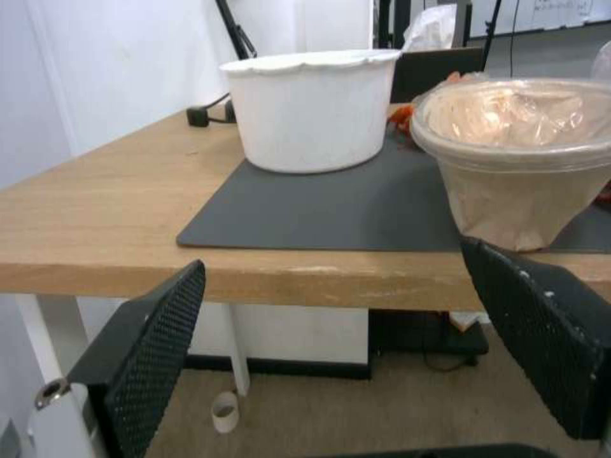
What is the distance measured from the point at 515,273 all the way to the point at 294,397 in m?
1.07

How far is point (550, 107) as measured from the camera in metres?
0.28

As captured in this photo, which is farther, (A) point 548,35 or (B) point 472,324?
(A) point 548,35

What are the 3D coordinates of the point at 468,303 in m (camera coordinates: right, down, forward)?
(0.106, 0.035, 0.204)

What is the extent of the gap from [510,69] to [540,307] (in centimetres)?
304.4

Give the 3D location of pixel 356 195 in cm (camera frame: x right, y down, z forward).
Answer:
(4.8, -2.7, 30.4)

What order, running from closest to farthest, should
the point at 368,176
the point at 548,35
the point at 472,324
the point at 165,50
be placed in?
the point at 368,176 → the point at 165,50 → the point at 472,324 → the point at 548,35

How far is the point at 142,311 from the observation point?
8.5 centimetres

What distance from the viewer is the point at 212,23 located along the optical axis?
0.79m

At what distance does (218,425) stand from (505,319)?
3.416 feet

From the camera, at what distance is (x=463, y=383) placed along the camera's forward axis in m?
1.08

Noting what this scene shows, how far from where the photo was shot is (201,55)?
2.667 feet

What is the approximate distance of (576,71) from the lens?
2.46 metres

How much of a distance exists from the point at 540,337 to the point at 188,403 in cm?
118.4

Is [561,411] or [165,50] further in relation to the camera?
[165,50]

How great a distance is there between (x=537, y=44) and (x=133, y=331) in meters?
3.19

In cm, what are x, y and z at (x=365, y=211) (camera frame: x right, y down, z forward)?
(5.2, -1.4, 27.8)

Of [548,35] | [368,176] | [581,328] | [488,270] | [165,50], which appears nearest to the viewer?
[581,328]

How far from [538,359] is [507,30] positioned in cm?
287.5

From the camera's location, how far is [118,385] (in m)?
0.07

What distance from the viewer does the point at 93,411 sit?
0.215 feet

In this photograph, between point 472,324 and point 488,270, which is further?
point 472,324

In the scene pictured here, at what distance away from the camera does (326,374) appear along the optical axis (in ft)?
3.68
